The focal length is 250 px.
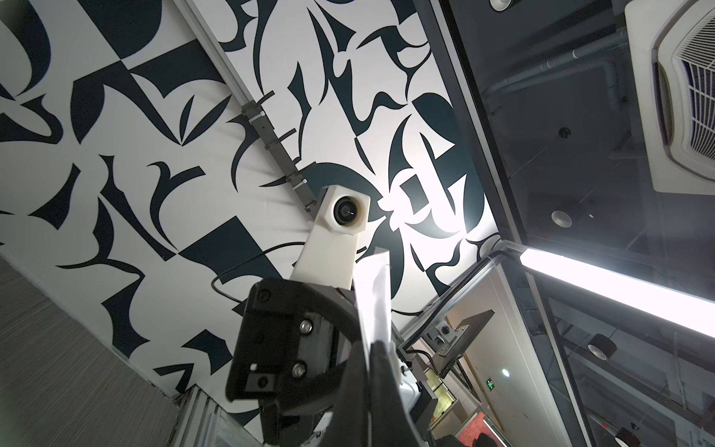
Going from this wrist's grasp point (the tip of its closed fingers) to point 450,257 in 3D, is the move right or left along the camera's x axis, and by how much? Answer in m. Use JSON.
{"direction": "right", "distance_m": 0.264}

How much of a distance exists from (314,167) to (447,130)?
0.387 metres

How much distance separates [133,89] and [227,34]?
0.204 meters

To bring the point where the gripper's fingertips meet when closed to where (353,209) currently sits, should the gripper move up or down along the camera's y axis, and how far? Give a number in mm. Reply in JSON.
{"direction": "up", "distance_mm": 54}

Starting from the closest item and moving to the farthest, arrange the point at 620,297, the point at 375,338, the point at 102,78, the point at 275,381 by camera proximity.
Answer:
the point at 375,338
the point at 275,381
the point at 102,78
the point at 620,297

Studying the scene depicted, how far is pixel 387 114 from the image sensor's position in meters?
0.639

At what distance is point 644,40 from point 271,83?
1482mm

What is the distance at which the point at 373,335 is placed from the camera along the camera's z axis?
88 millimetres

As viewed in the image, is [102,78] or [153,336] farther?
[153,336]

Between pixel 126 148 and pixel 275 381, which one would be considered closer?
pixel 275 381

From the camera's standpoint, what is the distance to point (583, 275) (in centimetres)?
59.5

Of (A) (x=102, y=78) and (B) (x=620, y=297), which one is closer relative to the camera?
(A) (x=102, y=78)

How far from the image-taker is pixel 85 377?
396 mm

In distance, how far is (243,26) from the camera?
51.3cm

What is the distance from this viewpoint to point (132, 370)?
0.472m

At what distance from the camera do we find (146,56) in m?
0.471

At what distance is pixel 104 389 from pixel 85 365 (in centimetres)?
4.8

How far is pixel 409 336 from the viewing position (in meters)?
0.732

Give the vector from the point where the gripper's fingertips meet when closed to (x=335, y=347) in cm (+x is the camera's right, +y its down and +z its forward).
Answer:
(-1.6, 2.0, 4.6)

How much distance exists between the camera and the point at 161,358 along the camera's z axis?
0.554 m

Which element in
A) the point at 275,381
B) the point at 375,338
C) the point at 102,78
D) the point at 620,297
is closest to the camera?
the point at 375,338

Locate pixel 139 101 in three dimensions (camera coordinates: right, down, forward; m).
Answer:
(-0.432, -0.204, 0.477)

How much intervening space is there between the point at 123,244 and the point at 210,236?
15.3 cm

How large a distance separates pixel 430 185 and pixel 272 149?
0.427m

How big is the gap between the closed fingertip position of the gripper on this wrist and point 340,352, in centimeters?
5.3

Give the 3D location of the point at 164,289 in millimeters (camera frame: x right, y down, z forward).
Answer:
(-431, 150, 537)

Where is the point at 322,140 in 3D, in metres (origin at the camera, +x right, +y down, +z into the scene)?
(-0.100, -0.168, 0.597)
